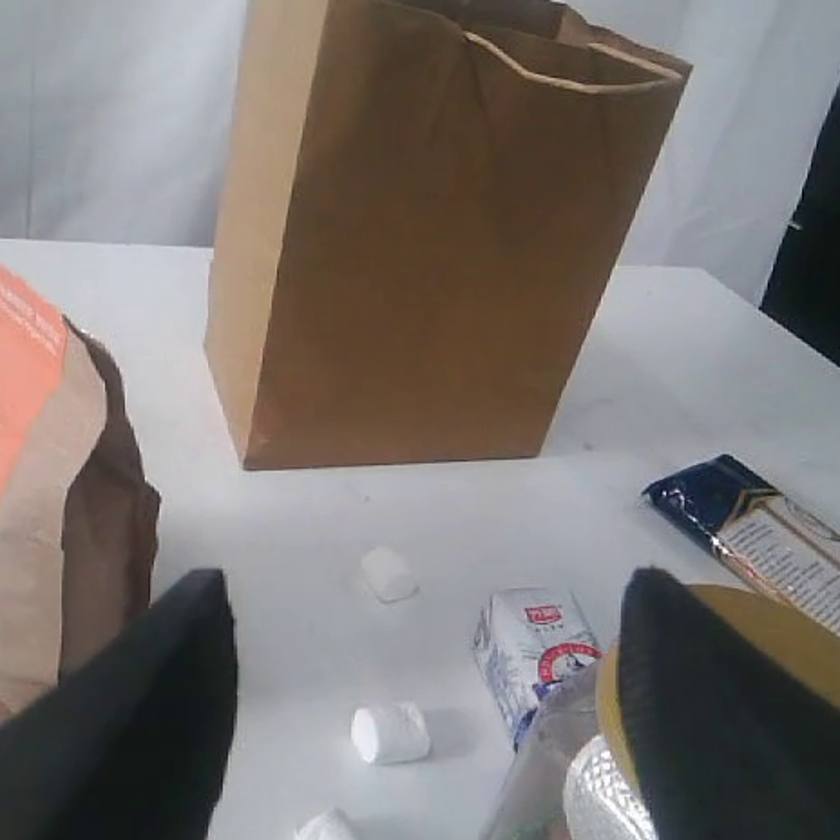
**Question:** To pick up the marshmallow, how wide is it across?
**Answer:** 3.3 cm, roughly.

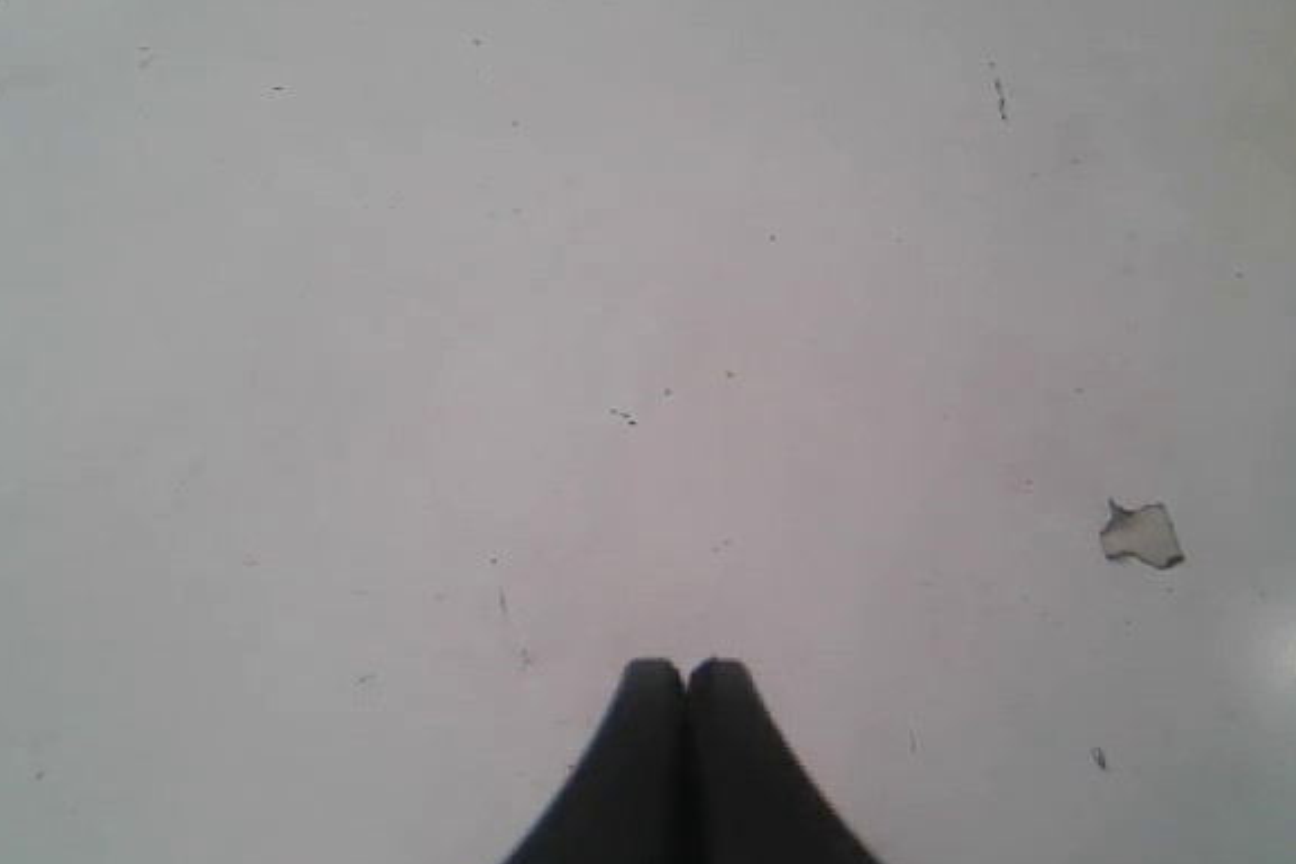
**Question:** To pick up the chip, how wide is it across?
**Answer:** 2.1 cm, roughly.

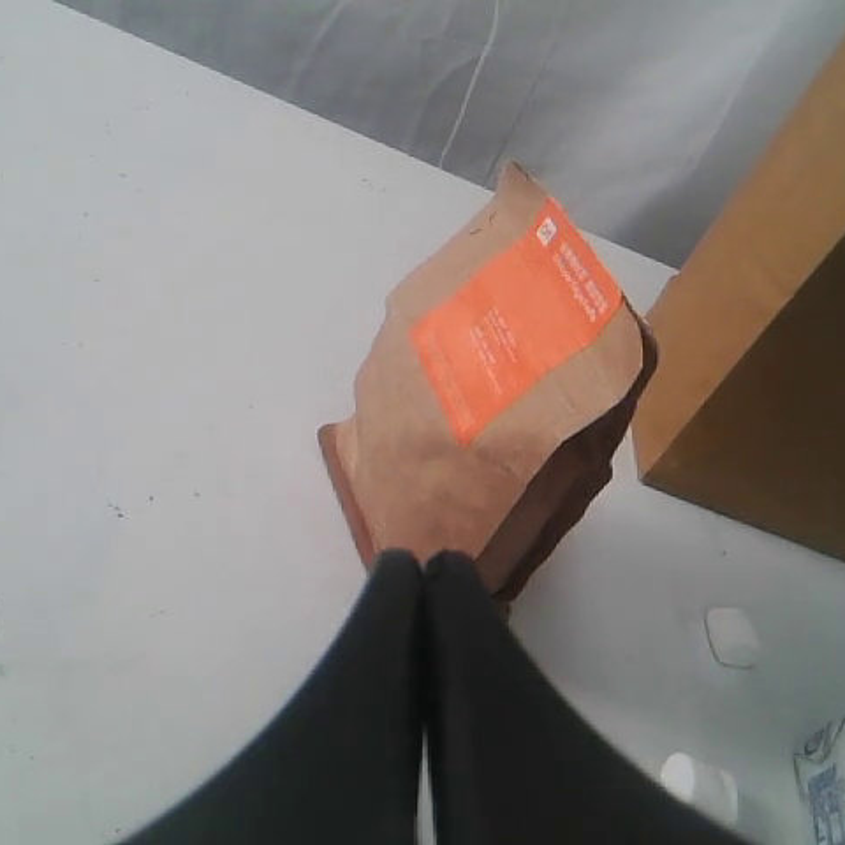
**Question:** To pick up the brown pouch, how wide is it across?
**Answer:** 12.6 cm, roughly.

